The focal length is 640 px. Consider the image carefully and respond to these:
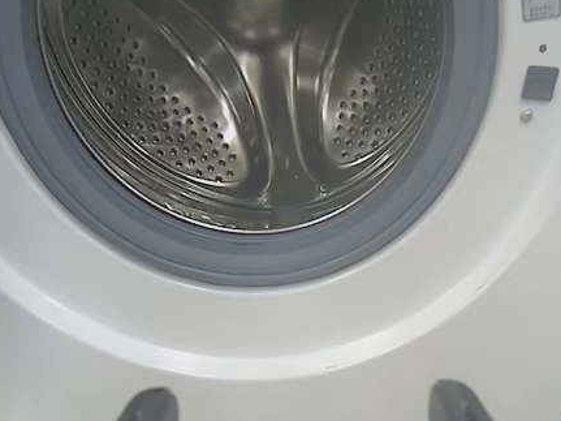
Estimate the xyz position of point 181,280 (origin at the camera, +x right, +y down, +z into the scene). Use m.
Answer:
(-0.074, 0.054, 0.486)

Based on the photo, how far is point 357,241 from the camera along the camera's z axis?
47.3 centimetres

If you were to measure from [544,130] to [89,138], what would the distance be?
30.8 cm

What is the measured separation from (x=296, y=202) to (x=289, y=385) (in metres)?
0.146

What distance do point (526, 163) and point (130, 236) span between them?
28.4 centimetres

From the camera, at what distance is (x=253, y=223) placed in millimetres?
490

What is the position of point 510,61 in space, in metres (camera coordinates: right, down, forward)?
(0.149, -0.095, 0.422)

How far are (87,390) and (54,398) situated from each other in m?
0.029

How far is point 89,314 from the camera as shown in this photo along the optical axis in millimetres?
492

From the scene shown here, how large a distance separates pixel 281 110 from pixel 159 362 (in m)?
0.214

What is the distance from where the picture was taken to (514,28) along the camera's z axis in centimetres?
41.4

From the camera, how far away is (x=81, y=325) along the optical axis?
0.487 metres

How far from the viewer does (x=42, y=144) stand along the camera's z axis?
0.438 meters

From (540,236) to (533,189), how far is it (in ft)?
0.112

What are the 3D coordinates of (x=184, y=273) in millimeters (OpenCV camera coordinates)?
(-71, 48, 482)

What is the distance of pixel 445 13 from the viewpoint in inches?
16.22

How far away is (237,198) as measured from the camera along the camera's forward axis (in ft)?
1.600

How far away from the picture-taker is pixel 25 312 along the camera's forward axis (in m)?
0.471
